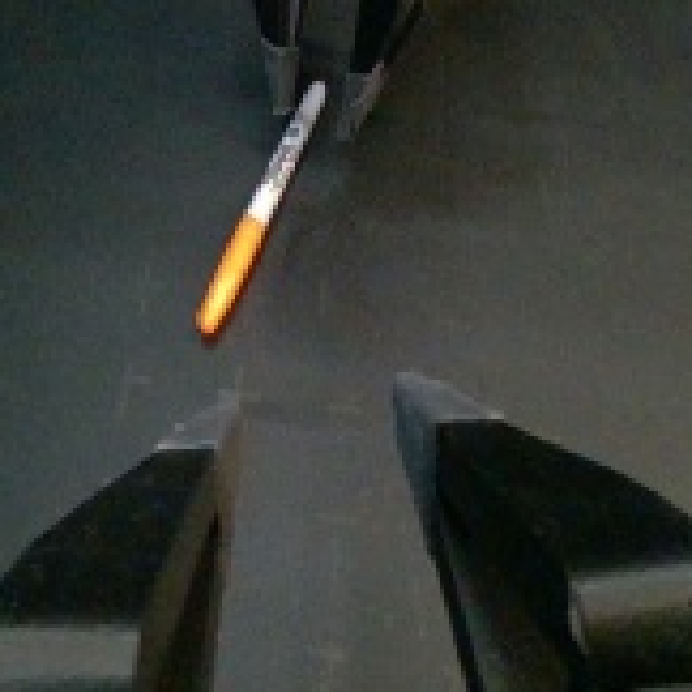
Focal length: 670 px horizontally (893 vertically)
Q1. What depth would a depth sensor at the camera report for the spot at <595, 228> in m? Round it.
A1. 0.35 m

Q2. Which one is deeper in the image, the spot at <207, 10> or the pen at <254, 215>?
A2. the spot at <207, 10>

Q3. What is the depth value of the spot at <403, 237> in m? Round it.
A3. 0.35 m

